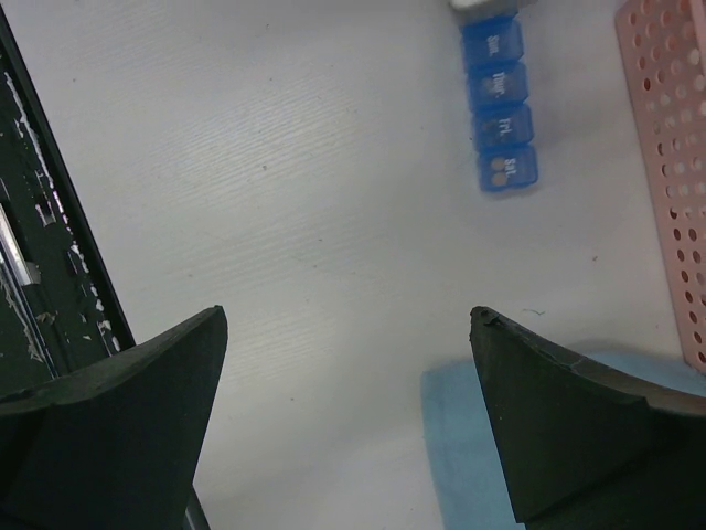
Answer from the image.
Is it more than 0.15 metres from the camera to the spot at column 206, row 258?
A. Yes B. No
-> A
